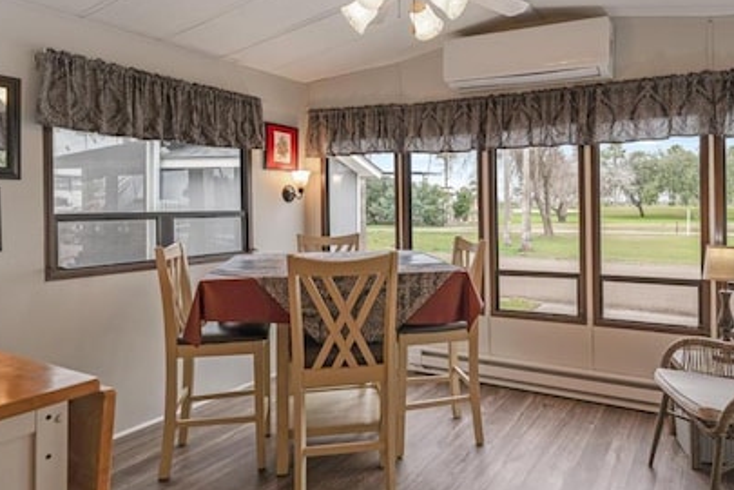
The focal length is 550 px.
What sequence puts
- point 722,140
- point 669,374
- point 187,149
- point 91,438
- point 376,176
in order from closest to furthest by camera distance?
point 91,438 → point 669,374 → point 722,140 → point 187,149 → point 376,176

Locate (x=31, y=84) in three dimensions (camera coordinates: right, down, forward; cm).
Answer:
(-168, -83, 297)

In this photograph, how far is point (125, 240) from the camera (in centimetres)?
350

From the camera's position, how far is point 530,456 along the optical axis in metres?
2.86

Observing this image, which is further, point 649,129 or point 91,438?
point 649,129

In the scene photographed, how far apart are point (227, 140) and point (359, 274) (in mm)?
1958

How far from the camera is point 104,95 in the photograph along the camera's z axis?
3.16m

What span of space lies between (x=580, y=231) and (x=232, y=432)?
8.30ft

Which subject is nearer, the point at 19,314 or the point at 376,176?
the point at 19,314

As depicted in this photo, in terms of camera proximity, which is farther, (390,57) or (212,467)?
(390,57)

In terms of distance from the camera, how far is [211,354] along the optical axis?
2869mm

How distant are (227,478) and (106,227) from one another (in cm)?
159

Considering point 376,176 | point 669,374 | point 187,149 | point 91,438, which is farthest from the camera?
point 376,176

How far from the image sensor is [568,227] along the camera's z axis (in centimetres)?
372

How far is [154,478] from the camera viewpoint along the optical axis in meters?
2.88

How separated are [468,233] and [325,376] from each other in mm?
2095

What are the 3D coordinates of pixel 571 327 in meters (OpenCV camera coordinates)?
(1.42, 0.56, 3.66)

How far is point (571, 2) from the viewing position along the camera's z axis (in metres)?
3.10

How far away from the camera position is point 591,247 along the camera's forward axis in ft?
11.8

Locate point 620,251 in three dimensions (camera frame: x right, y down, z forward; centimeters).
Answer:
(172, 4, 352)

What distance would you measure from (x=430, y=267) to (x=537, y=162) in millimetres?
1508

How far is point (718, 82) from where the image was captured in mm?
2922

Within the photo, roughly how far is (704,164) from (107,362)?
3715 mm
